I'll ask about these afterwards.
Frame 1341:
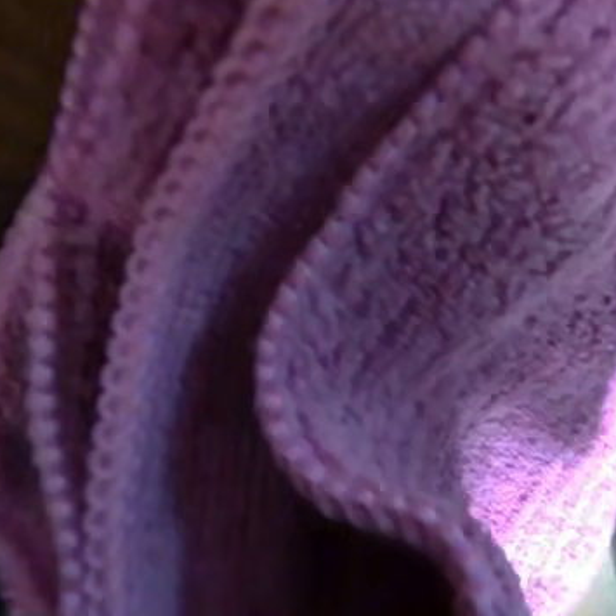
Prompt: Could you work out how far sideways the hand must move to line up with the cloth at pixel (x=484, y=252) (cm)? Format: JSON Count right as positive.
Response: {"right_cm": 1.5}

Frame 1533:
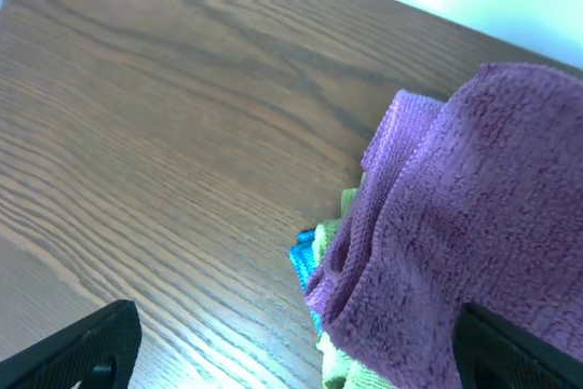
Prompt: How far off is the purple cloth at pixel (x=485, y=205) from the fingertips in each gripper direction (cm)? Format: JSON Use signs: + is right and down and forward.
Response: {"right_cm": 7.6, "down_cm": -0.8, "forward_cm": 5.0}

